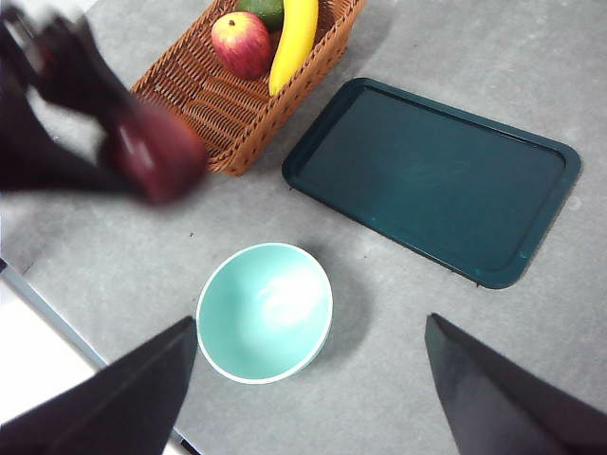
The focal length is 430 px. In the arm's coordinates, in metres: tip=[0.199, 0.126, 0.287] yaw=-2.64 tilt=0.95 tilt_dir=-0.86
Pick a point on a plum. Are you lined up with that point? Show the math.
Plum: pixel (156, 152)
Spot straight below the gripper: (401, 431)
Gap right in the picture ≈ -0.093 m
Gap up in the picture ≈ 0.111 m
Picture right, in the arm's axes = (cos(yaw), sin(yaw)) = (cos(-2.64), sin(-2.64)) = (-0.877, -0.481)
Picture up, in the arm's axes = (-sin(yaw), cos(yaw)) = (0.481, -0.877)
Move = gap right × picture right + gap up × picture up = -0.093 × (-0.877, -0.481) + 0.111 × (0.481, -0.877) = (0.135, -0.053) m
New position = tip + move = (0.199, 0.126) + (0.135, -0.053) = (0.334, 0.073) m
Distance to move = √(0.135² + (-0.053)²) = 0.145 m
Lined up (within 0.02 m)? 0.145 ≥ 0.02, so no
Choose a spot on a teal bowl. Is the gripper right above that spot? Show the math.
Teal bowl: pixel (265, 312)
Spot straight below the gripper: (401, 431)
Gap right in the picture ≈ -0.117 m
Gap up in the picture ≈ 0.104 m
Picture right, in the arm's axes = (cos(yaw), sin(yaw)) = (cos(-2.64), sin(-2.64)) = (-0.877, -0.481)
Picture up, in the arm's axes = (-sin(yaw), cos(yaw)) = (0.481, -0.877)
Move = gap right × picture right + gap up × picture up = -0.117 × (-0.877, -0.481) + 0.104 × (0.481, -0.877) = (0.153, -0.035) m
New position = tip + move = (0.199, 0.126) + (0.153, -0.035) = (0.352, 0.091) m
Distance to move = √(0.153² + (-0.035)²) = 0.157 m
Lined up (within 0.02 m)? 0.157 ≥ 0.02, so no
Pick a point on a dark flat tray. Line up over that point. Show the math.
Dark flat tray: pixel (437, 180)
Spot straight below the gripper: (401, 431)
Gap right in the picture ≈ 0.061 m
Gap up in the picture ≈ 0.225 m
Picture right, in the arm's axes = (cos(yaw), sin(yaw)) = (cos(-2.64), sin(-2.64)) = (-0.877, -0.481)
Picture up, in the arm's axes = (-sin(yaw), cos(yaw)) = (0.481, -0.877)
Move = gap right × picture right + gap up × picture up = 0.061 × (-0.877, -0.481) + 0.225 × (0.481, -0.877) = (0.055, -0.227) m
New position = tip + move = (0.199, 0.126) + (0.055, -0.227) = (0.254, -0.101) m
Distance to move = √(0.055² + (-0.227)²) = 0.234 m
Lined up already (within 0.02 m)? 0.234 ≥ 0.02, so no
